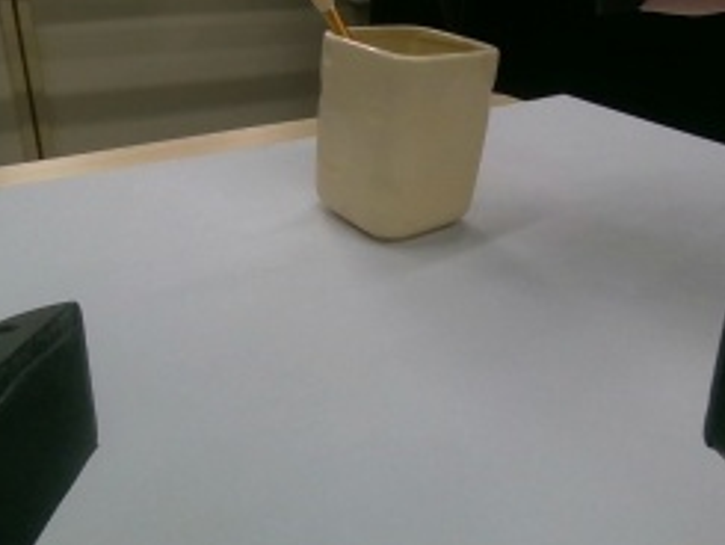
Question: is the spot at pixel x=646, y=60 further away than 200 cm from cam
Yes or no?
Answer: No

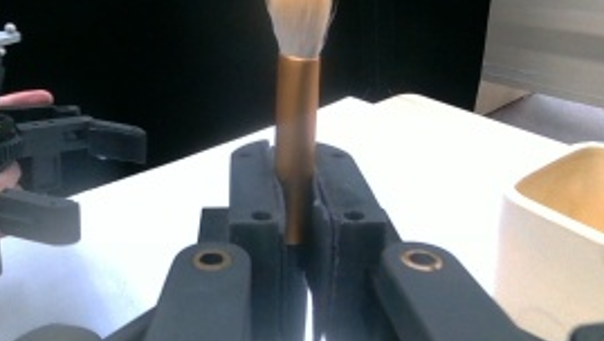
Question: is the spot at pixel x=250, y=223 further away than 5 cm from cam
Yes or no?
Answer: Yes

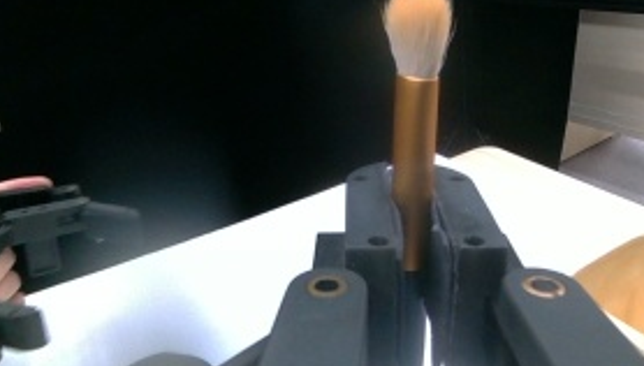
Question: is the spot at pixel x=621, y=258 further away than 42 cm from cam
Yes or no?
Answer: No

